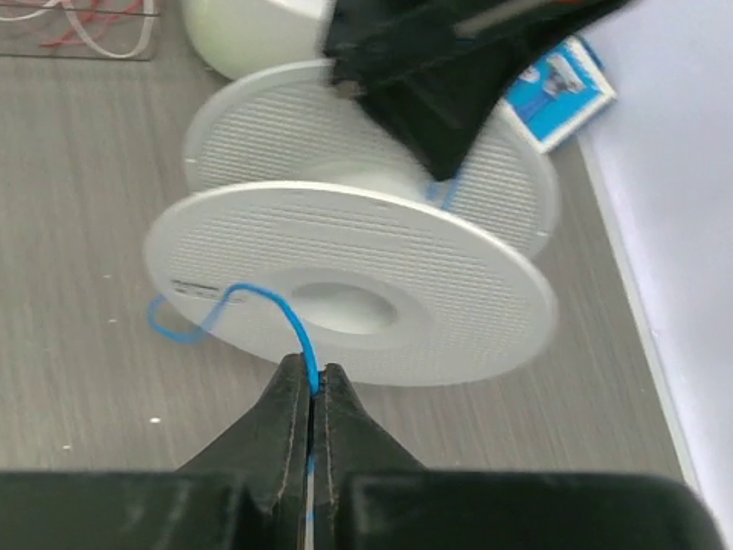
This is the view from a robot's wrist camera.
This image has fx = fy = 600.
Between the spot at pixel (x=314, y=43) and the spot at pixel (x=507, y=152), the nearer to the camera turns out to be the spot at pixel (x=507, y=152).
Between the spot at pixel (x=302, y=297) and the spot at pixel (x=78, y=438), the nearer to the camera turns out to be the spot at pixel (x=302, y=297).
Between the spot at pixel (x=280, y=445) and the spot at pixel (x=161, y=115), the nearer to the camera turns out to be the spot at pixel (x=280, y=445).
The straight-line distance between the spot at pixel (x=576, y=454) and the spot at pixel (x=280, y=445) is 560 millimetres.
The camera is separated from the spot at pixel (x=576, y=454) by 585 millimetres.
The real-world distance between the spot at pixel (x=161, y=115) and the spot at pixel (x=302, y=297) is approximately 279 millimetres.
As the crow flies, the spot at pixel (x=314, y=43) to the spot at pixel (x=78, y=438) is 336 millimetres.
